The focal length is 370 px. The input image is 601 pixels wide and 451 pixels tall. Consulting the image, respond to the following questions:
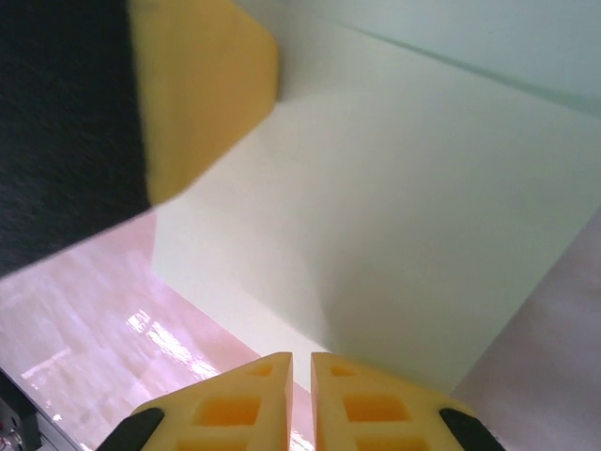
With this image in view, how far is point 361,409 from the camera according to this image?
0.231ft

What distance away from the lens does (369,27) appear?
0.226ft

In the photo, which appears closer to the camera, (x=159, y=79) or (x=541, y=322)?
(x=159, y=79)

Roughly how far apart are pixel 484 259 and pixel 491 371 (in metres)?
0.03

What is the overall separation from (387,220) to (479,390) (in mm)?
43

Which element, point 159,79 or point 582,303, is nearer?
point 159,79

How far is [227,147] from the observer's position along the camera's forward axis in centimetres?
6.5

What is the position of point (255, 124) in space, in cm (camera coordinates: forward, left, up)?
(7.5, 0.9, 2.1)

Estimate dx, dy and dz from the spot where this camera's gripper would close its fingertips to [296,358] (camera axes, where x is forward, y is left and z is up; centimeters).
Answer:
(1.3, 0.2, -0.2)

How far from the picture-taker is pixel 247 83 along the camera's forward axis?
6.5cm

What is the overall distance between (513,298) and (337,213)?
39 mm

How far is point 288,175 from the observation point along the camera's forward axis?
8.8 centimetres

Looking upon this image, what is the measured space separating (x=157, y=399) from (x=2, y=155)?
4.9cm

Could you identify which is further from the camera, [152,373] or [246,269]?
[152,373]

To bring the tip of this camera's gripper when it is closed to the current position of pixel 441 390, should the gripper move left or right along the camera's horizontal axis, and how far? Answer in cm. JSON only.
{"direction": "right", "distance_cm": 3.2}

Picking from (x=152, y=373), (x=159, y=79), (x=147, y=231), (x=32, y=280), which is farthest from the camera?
(x=32, y=280)

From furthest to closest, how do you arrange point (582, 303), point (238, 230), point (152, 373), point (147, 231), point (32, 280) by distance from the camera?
1. point (32, 280)
2. point (152, 373)
3. point (147, 231)
4. point (238, 230)
5. point (582, 303)

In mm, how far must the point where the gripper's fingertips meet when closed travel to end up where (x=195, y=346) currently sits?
54

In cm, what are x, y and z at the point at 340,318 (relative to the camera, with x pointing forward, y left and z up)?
(9.4, -1.0, -2.3)

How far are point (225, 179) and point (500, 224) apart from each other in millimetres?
66

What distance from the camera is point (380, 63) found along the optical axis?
0.229 ft

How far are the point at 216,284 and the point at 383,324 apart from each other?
0.175ft

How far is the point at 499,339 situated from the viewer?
7.5cm

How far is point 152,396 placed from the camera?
0.16 meters

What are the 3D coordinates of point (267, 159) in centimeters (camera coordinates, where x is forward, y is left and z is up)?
(9.0, 0.8, 1.7)

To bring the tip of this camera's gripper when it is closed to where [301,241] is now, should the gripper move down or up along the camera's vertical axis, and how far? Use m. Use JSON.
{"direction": "up", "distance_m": 0.032}

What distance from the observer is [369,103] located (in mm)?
73
